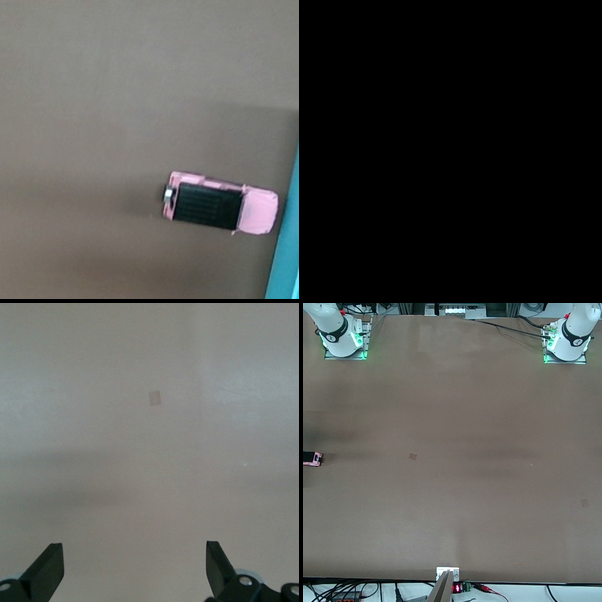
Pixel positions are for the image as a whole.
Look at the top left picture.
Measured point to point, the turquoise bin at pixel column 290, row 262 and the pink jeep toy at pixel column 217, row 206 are 3.8 inches apart.
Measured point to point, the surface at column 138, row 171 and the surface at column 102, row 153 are 1.8 inches apart.
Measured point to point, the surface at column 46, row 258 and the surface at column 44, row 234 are 1.2 inches apart.
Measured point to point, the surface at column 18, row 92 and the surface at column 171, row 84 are 6.6 inches apart.
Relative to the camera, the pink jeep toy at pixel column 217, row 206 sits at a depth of 19.4 inches.
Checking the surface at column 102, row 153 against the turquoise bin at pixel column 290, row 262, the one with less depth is the turquoise bin at pixel column 290, row 262.
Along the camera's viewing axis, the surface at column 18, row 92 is 19.9 inches out.
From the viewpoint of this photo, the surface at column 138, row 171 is 20.3 inches away.
